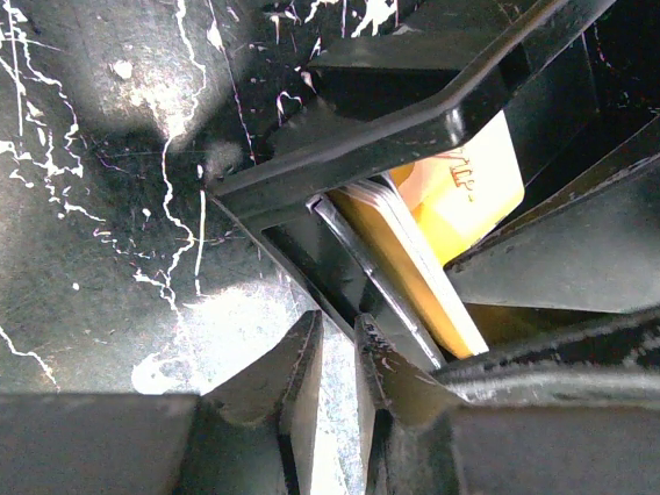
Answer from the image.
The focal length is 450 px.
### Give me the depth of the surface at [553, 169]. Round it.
Close to 22 cm.

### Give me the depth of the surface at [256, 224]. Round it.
Close to 12 cm.

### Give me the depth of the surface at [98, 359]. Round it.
Close to 15 cm.

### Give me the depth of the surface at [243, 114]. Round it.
Close to 14 cm.

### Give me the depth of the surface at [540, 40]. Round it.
Close to 8 cm.

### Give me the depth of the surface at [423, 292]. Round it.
Close to 13 cm.

